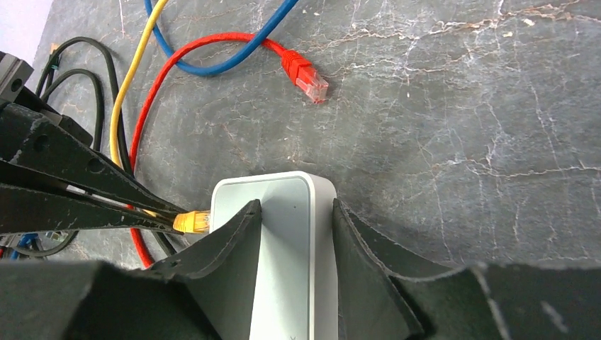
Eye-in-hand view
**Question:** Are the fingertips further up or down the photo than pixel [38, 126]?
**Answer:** down

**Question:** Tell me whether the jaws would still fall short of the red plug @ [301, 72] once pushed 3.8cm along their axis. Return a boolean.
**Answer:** true

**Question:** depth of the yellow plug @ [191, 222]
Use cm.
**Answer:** 18.9cm

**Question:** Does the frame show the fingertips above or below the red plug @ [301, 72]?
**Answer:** below

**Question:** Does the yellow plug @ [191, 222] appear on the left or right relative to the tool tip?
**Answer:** left

